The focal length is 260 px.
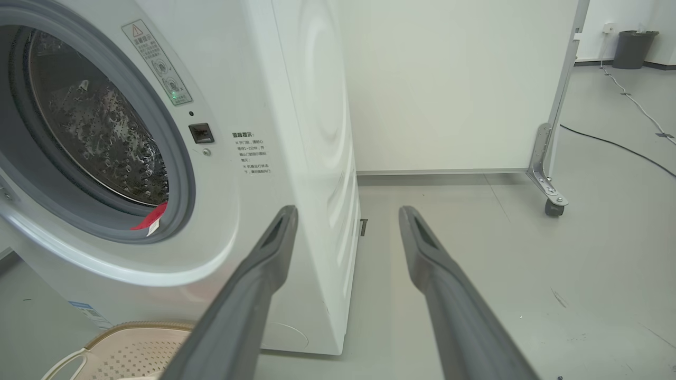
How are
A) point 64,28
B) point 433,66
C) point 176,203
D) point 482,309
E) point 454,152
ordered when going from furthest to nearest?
point 454,152, point 433,66, point 176,203, point 64,28, point 482,309

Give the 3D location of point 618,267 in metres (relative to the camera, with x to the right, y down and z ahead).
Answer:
(0.717, 0.149, 0.609)

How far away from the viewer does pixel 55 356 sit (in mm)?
622

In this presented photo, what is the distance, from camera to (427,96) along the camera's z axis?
818mm

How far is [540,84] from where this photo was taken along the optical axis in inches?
29.02

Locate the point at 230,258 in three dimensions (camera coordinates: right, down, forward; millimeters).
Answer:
(-148, 71, 373)

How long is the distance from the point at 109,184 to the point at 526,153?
1153mm

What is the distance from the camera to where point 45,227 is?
0.44 m

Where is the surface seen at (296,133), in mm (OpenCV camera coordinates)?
(-43, -86, 296)

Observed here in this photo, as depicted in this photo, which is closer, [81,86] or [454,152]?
[81,86]

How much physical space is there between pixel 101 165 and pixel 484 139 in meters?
1.02

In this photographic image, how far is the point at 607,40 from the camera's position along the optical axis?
7.288 feet

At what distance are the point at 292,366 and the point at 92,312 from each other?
476 millimetres

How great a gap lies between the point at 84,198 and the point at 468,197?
104.5 cm

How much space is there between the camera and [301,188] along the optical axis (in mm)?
309

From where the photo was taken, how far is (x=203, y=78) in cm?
23.7

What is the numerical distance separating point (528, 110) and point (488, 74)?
0.18 m

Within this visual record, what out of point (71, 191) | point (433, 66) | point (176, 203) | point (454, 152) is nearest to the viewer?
point (176, 203)

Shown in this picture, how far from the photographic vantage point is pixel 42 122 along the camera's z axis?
1.380ft

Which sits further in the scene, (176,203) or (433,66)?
(433,66)

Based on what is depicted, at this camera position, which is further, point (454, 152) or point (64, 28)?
point (454, 152)

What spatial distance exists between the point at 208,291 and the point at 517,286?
685 millimetres

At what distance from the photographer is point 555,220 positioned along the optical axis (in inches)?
30.41
